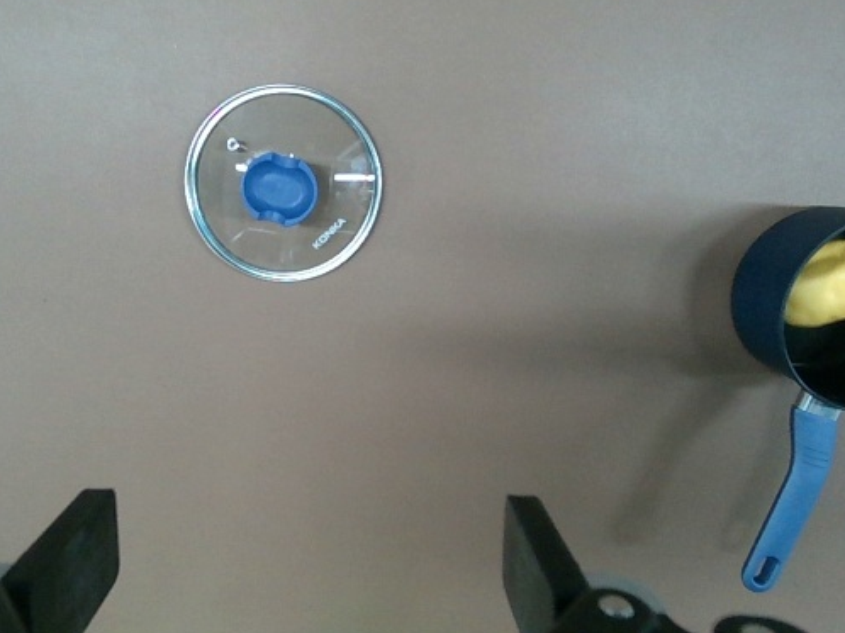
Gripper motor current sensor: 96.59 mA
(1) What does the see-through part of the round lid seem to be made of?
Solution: Clear glass
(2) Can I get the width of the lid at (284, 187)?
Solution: 17.2 centimeters
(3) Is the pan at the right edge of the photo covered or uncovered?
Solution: The pan is uncovered.
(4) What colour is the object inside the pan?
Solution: The object inside the pan is yellow.
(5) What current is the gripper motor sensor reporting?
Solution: 96.59 mA
